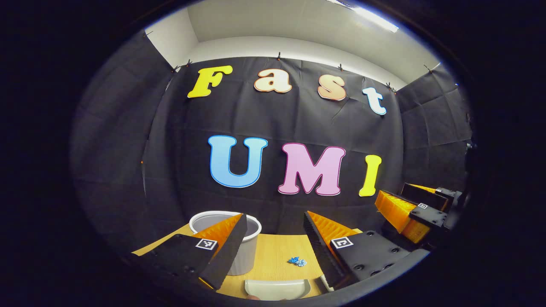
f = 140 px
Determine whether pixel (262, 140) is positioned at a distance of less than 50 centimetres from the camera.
no
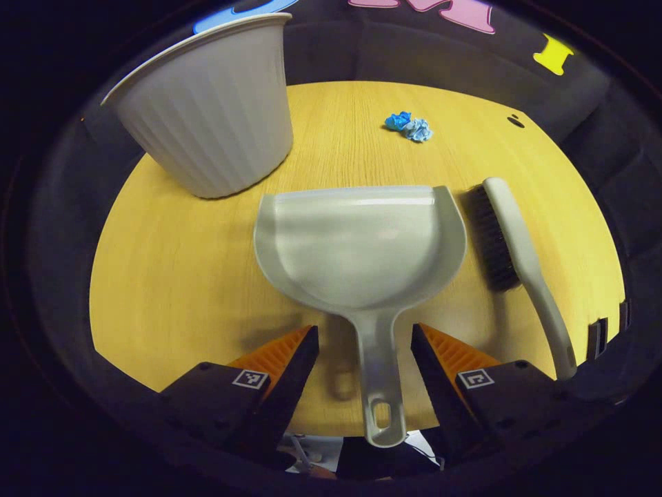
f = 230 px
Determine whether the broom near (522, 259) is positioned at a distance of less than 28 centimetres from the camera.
yes
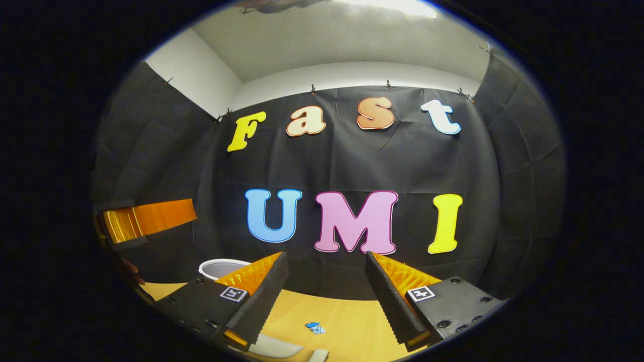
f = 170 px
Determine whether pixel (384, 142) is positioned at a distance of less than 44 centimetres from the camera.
no
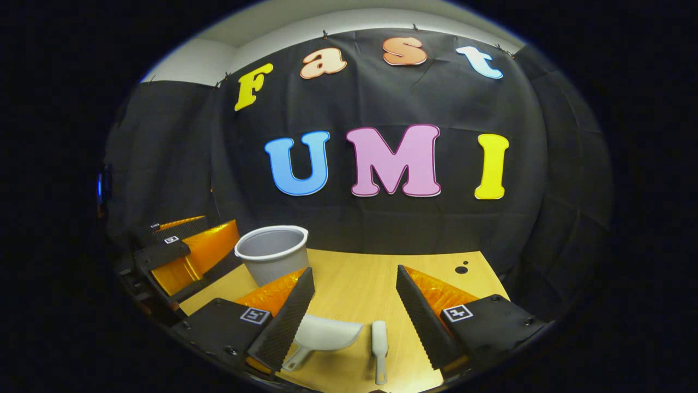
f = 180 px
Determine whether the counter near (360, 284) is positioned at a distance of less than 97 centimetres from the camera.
yes
